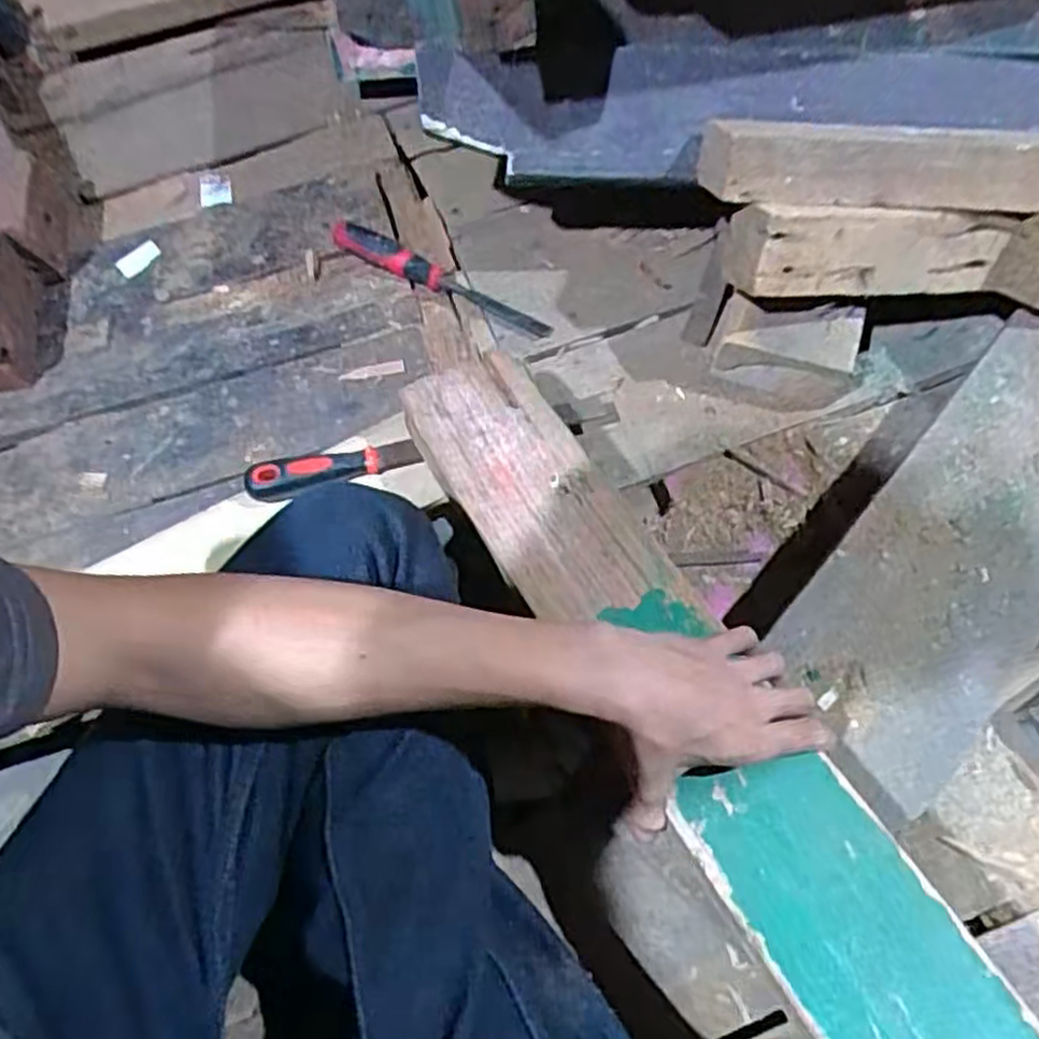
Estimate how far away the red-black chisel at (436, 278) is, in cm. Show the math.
Edge pixels: (332, 226), (550, 335)
True span ≈ 23.6 cm
Span in pixels = √((550 − 332)² + (335 − 226)²) = 244 px
Focal length ≈ 790 px
Depth = focal length × true span ÷ span in pixels = 790 × 23.6 ÷ 244 = 76.4 cm
